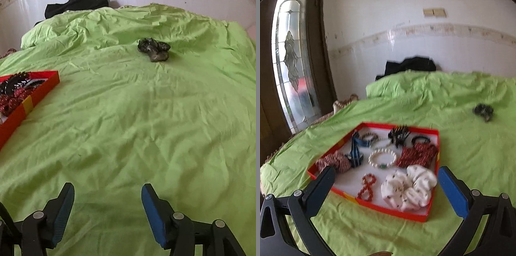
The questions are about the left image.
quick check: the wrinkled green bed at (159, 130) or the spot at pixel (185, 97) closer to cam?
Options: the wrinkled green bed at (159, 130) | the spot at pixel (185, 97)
the wrinkled green bed at (159, 130)
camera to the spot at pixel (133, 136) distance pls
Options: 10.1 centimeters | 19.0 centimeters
19.0 centimeters
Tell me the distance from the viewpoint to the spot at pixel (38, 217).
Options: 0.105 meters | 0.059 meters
0.059 meters
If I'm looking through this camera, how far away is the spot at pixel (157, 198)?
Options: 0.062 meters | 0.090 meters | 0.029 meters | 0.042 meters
0.090 meters
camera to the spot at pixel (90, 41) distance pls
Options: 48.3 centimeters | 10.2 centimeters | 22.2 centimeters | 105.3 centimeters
48.3 centimeters
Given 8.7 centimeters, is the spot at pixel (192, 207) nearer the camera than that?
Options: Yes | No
No
